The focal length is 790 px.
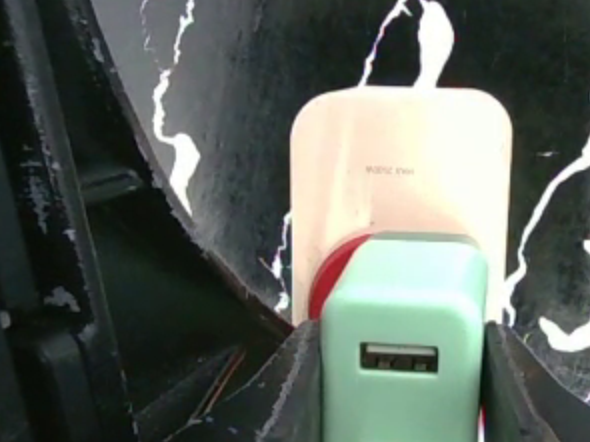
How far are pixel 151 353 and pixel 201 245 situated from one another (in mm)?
18

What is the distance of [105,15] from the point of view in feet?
0.697

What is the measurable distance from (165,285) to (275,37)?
9.1 cm

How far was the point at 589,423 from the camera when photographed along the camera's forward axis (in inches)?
3.58

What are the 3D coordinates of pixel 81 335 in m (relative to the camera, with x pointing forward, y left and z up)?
(0.094, 0.024, -0.013)

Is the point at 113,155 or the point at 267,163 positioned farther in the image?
the point at 267,163

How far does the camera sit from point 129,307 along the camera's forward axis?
12.1 centimetres

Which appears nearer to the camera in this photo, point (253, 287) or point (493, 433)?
point (493, 433)

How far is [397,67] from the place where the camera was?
19.0cm

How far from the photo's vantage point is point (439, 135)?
15.9 centimetres

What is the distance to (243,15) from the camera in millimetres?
200

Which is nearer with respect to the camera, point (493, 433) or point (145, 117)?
point (493, 433)

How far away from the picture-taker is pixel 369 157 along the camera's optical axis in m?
0.165

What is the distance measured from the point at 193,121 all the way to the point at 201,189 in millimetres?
18

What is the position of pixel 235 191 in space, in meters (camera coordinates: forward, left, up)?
(0.209, 0.015, 0.008)

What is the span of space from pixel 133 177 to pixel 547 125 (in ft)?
0.355

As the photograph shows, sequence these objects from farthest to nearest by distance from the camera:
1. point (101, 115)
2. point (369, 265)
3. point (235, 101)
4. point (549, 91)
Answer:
point (235, 101)
point (549, 91)
point (369, 265)
point (101, 115)

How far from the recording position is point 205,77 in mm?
206

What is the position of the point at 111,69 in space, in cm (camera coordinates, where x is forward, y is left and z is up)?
(10.1, 2.2, 1.9)

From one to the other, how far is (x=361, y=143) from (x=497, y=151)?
0.094ft

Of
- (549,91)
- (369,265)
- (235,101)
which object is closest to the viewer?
(369,265)

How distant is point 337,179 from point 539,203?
5.2cm

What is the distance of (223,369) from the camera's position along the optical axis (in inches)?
5.55
